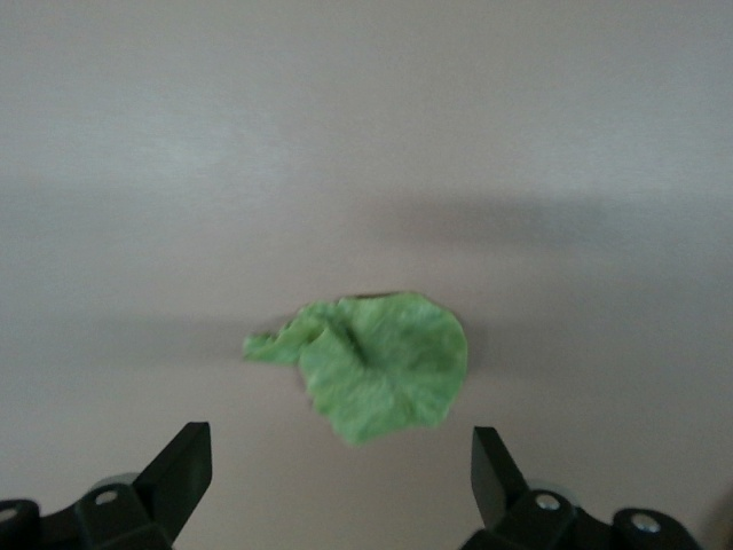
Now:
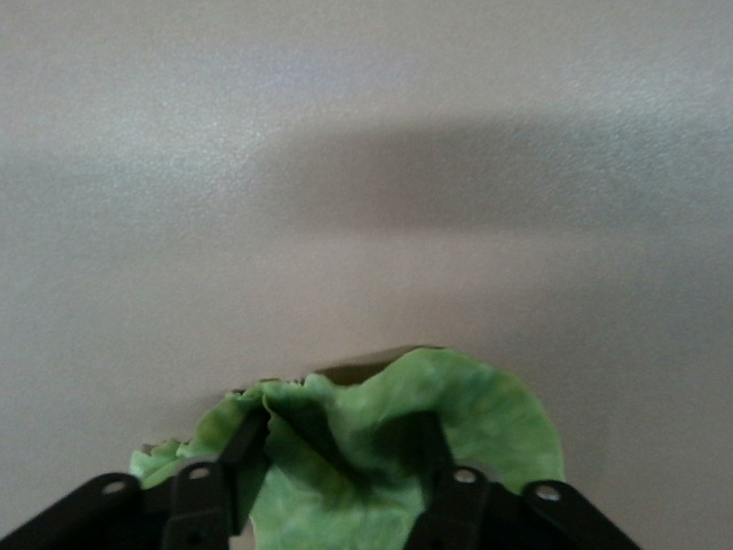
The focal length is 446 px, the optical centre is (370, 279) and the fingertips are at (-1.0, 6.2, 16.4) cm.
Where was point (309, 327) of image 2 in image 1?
[344, 277]
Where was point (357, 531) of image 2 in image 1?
[360, 380]
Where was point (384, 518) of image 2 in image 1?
[373, 374]
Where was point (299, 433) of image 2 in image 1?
[336, 335]
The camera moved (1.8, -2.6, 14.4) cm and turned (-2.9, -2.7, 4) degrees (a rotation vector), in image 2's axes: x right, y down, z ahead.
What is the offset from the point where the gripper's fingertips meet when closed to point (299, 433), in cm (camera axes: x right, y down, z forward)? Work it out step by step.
Same point in image 1: (336, 335)
Lens distortion: small
Without the rotation = (336, 335) rotated by (2.9, 2.7, -4) degrees = (360, 314)
Parallax in y = 314 - 433 = -119 px
Pixels from centre = 314 - 279 = 35 px
Depth = (focal length × move down - pixels from centre × move ahead) / parallax = (446 × (-2.6) - 35 × 14.4) / (-119) = (-1159.6 - 504) / (-119) = -1663.6 / (-119) = 14.0 cm
Right of the camera = (x - centre x) × depth / focal length = (299 - 370) × 14.0 / 446 = -2.2 cm
Down from the camera = (y - centre y) × depth / focal length = (433 - 279) × 14.0 / 446 = 4.8 cm
Offset = (right, down, depth) - fingertips = (-2.2, 4.8, 14.0) - (-1.0, 6.2, 16.4) = (-1.2, -1.4, -2.4) cm
Would the fingertips close on that exact spot? maybe
